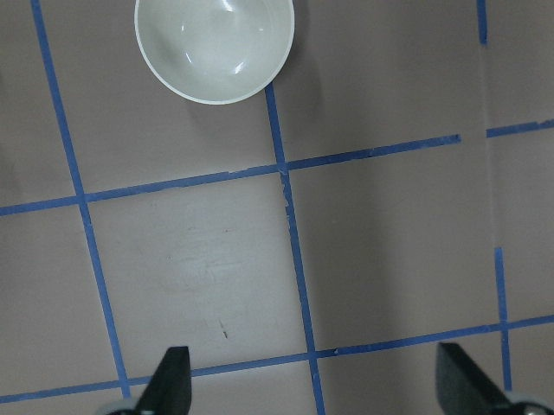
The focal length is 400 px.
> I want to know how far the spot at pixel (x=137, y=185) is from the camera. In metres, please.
0.469
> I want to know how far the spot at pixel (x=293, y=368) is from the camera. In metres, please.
0.505
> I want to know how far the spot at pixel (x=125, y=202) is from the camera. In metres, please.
0.472
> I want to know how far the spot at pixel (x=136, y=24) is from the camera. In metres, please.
0.380
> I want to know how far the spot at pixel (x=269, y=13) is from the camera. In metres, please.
0.428
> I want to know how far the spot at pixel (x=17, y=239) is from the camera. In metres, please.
0.479
